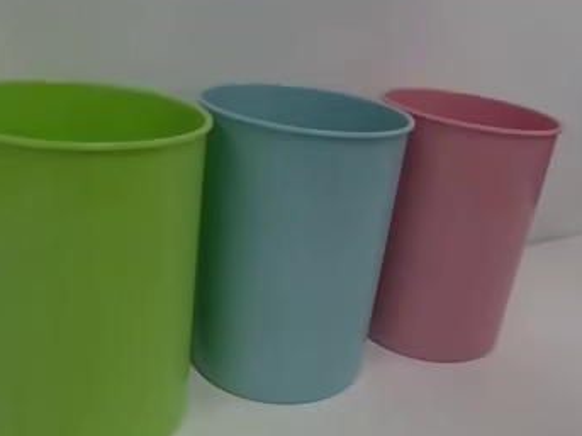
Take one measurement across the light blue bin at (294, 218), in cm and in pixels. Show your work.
Actual size ≈ 26.5 cm
Opposite edges: (278, 400), (309, 88)
Size in the image = √((309 - 278)² + (400 - 88)²) = 314 px
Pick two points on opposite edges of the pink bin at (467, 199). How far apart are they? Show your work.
Actual size ≈ 26.5 cm
Opposite edges: (437, 361), (474, 95)
Size in the image = √((474 - 437)² + (361 - 95)²) = 269 px
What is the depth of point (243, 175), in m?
0.454
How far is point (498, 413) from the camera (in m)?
0.562
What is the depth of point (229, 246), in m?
0.480
